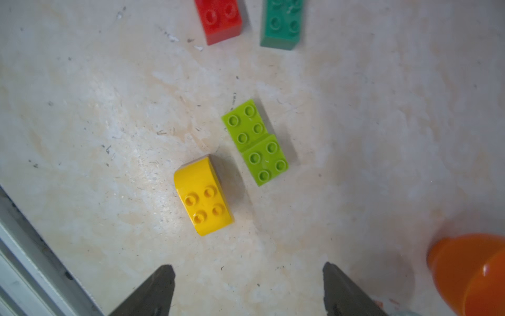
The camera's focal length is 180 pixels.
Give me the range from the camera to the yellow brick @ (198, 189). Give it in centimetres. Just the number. 14.9
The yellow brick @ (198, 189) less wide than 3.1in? yep
